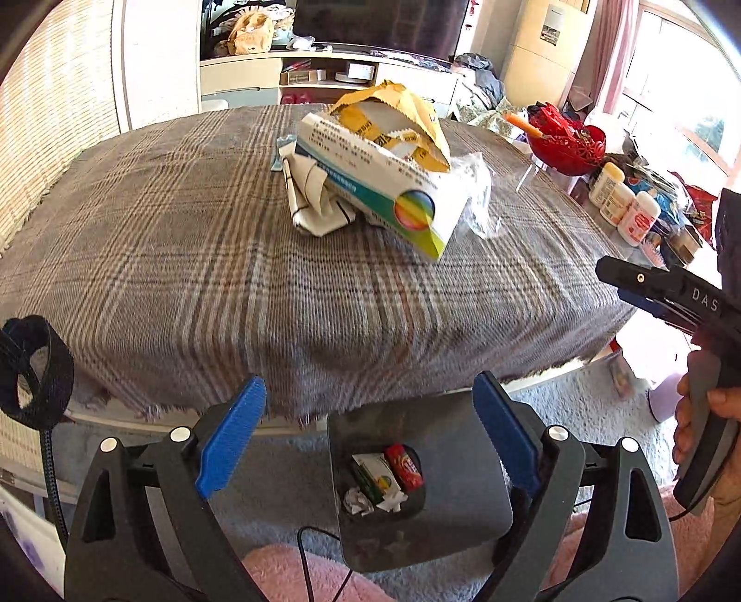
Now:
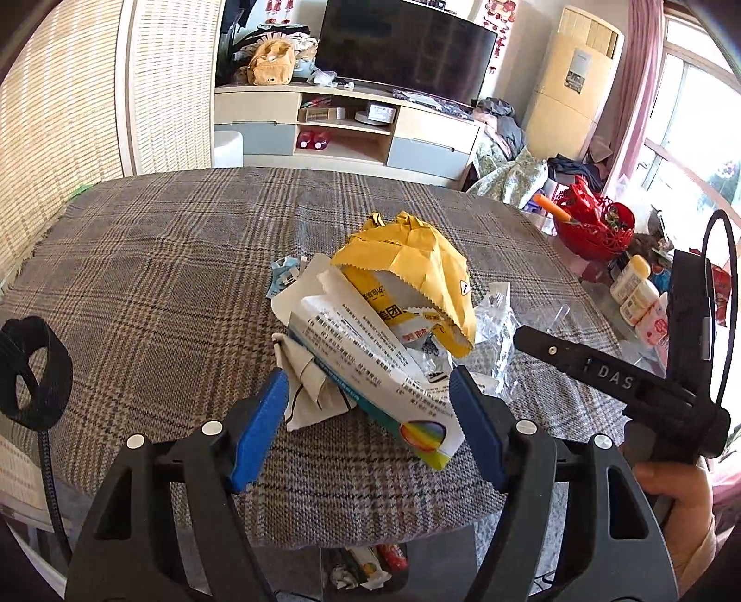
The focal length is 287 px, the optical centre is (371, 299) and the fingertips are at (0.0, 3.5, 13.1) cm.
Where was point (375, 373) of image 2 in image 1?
[367, 151]
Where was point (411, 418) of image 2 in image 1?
[402, 189]
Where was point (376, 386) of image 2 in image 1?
[369, 163]
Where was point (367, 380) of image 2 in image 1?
[361, 159]
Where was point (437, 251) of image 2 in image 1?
[408, 92]
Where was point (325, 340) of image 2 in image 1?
[327, 135]
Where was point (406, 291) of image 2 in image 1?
[387, 116]
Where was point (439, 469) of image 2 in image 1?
[435, 262]
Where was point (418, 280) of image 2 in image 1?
[394, 101]
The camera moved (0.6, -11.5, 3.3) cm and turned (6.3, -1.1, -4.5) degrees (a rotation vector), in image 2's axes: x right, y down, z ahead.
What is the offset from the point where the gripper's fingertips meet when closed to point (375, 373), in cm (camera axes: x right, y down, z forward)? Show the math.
Match in image 1: (367, 151)
Lens distortion: too large to triangulate
Estimated depth ≈ 14.4 cm
Right of the camera ≈ 0.2 cm
Down from the camera ≈ 3.9 cm
Offset = (right, down, depth) - fingertips = (0.2, 3.9, 14.4) - (0.0, 3.5, 13.1) = (0.2, 0.4, 1.3) cm
Between the fingers? maybe
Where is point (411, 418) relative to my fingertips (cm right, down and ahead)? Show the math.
Match in image 1: (402, 189)
Lens distortion: too large to triangulate
Estimated depth ≈ 14.7 cm
Right of the camera ≈ 2.2 cm
Down from the camera ≈ 6.6 cm
Offset = (right, down, depth) - fingertips = (2.2, 6.6, 14.7) - (0.0, 3.5, 13.1) = (2.2, 3.1, 1.6) cm
Between the fingers? no
